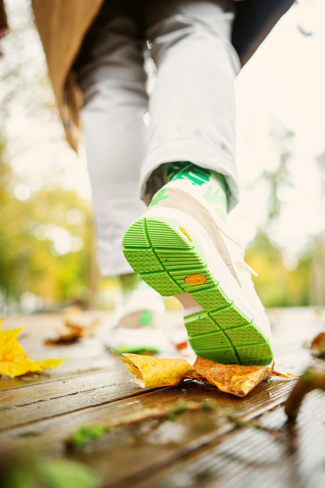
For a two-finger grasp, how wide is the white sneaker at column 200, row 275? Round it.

4 in

